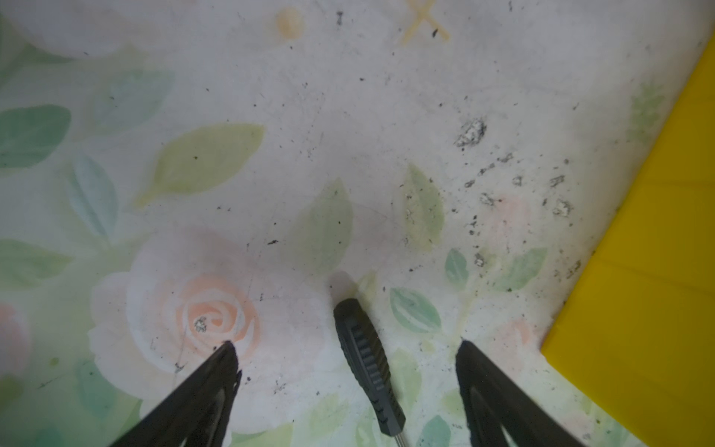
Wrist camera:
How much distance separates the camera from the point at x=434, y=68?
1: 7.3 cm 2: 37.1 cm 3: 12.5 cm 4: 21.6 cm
3
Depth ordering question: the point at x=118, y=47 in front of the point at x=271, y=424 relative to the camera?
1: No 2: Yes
2
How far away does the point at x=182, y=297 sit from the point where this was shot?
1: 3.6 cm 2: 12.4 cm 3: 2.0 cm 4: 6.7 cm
2
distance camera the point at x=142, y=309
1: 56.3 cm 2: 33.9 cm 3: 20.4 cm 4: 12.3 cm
4
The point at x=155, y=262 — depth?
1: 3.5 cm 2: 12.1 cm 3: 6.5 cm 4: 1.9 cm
2
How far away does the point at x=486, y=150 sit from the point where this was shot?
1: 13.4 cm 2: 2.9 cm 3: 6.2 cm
1
